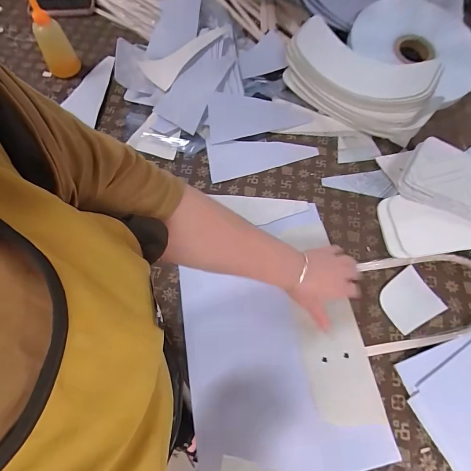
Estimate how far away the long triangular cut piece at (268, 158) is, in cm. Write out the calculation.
Edges: (208, 165), (318, 150)
Actual span ~ 23.2 cm
Span in the image = sqrt((318 - 208)**2 + (165 - 150)**2) = 111 px
Focal length ~ 310 px
Depth = focal length * actual span / span in the image = 310 * 23.2 / 111 = 64.8 cm
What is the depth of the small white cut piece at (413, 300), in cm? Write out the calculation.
Edges: (393, 278), (429, 321)
Actual span ~ 9.3 cm
Span in the image = sqrt((429 - 393)**2 + (321 - 278)**2) = 56 px
Depth = focal length * actual span / span in the image = 310 * 9.3 / 56 = 51.5 cm
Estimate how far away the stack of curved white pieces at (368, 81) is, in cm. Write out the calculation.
Edges: (286, 49), (440, 106)
Actual span ~ 35.7 cm
Span in the image = sqrt((440 - 286)**2 + (106 - 49)**2) = 164 px
Depth = focal length * actual span / span in the image = 310 * 35.7 / 164 = 67.5 cm
